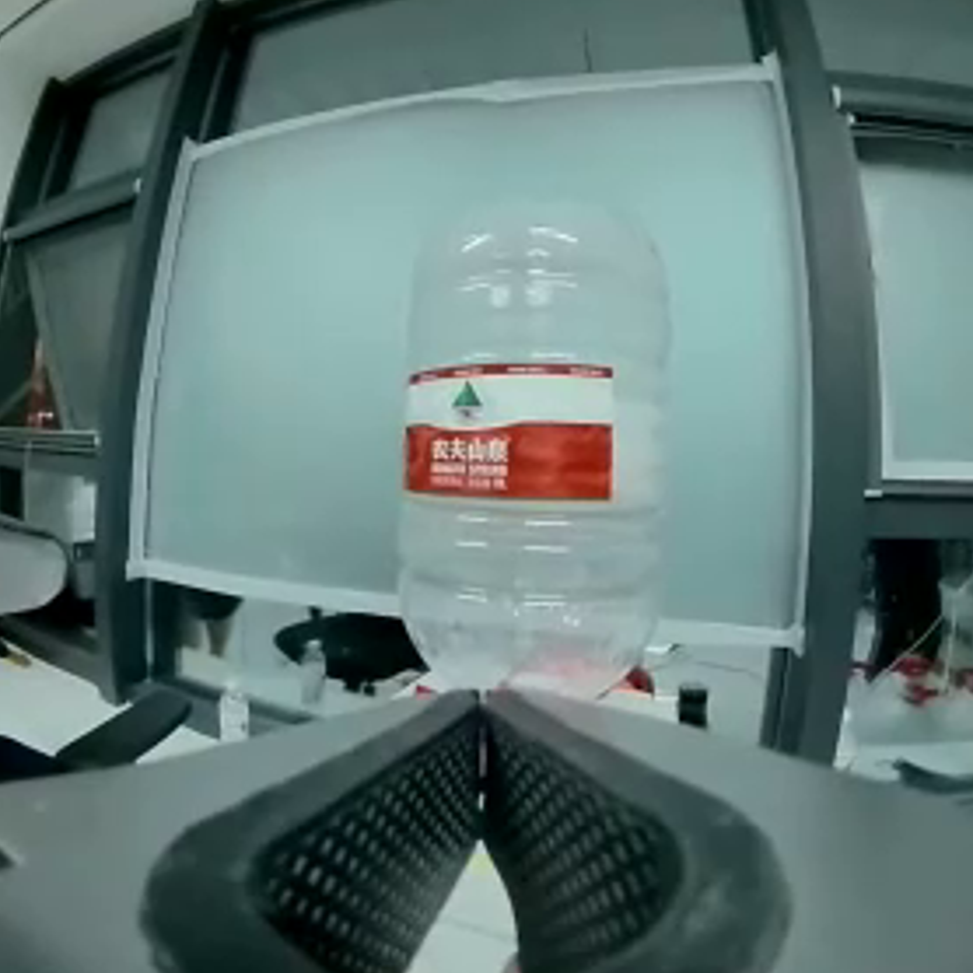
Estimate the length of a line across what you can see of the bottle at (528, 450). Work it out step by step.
True span ≈ 20.0 cm
Edge pixels: (406, 447), (661, 454)
Span in pixels = sqrt((661 - 406)^2 + (454 - 447)^2) = 255 px
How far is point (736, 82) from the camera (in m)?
0.992
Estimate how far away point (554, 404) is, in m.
0.370
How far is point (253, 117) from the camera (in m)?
1.404
